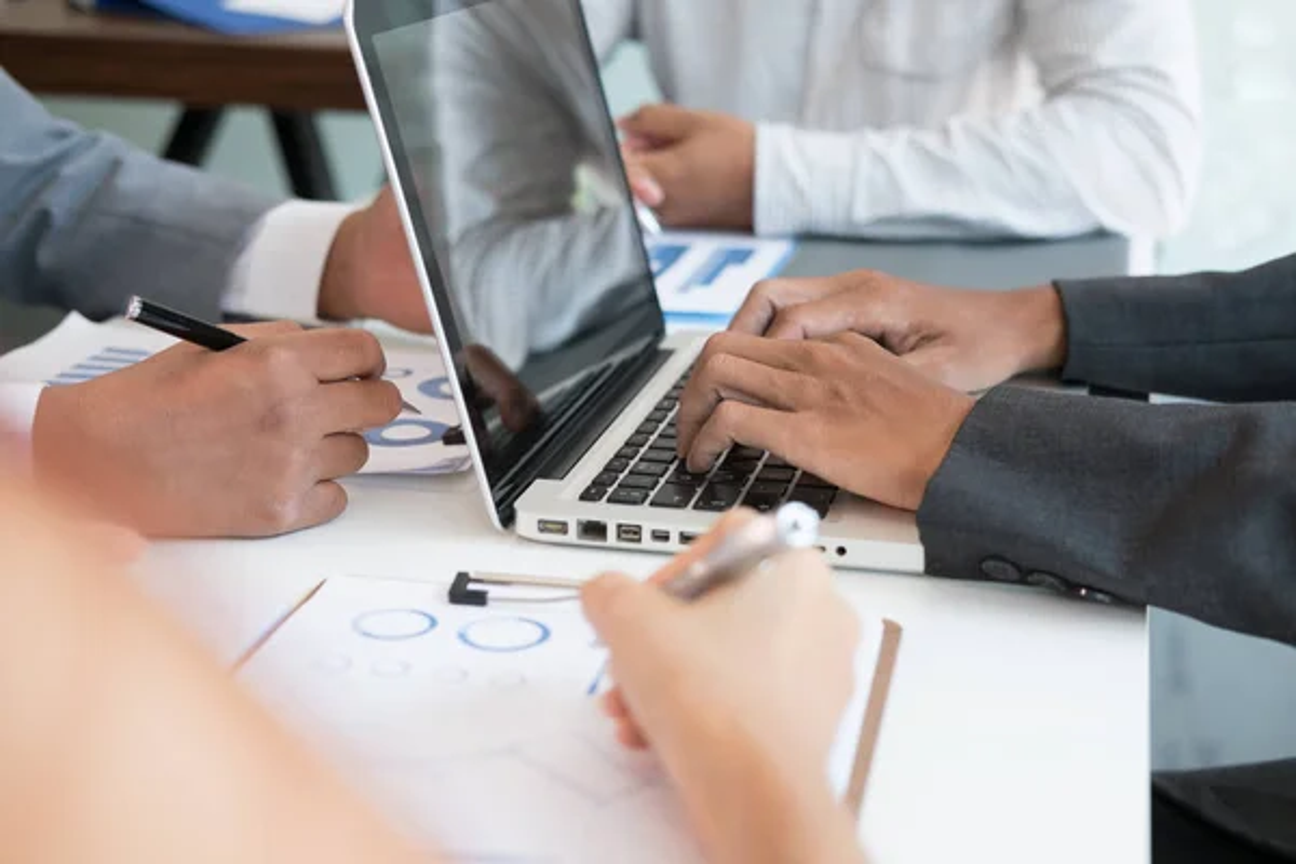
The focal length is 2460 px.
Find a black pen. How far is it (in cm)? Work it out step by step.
Pixel: (191, 329)
Edges: (126, 305), (420, 411)
Size in the image = √((420 - 126)² + (411 - 305)²) = 313 px
Physical size ≈ 13.2 cm
Distance = focal length × physical size / size in the image = 2460 × 13.2 / 313 = 103.7 cm
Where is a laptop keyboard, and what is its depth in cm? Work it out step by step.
Pixel: (707, 489)
Edges: (608, 463), (837, 491)
Size in the image = √((837 - 608)² + (491 - 463)²) = 231 px
Physical size ≈ 10.2 cm
Distance = focal length × physical size / size in the image = 2460 × 10.2 / 231 = 108.6 cm
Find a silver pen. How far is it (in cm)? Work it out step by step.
Pixel: (748, 549)
Edges: (668, 592), (815, 513)
Size in the image = √((815 - 668)² + (592 - 513)²) = 167 px
Physical size ≈ 5.7 cm
Distance = focal length × physical size / size in the image = 2460 × 5.7 / 167 = 84.0 cm
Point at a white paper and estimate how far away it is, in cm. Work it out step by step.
Pixel: (484, 724)
Edges: (260, 651), (843, 789)
Size in the image = √((843 - 260)² + (789 - 651)²) = 599 px
Physical size ≈ 22.0 cm
Distance = focal length × physical size / size in the image = 2460 × 22.0 / 599 = 90.4 cm
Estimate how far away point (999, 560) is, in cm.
100.8
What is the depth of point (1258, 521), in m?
0.971
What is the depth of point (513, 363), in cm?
111.6
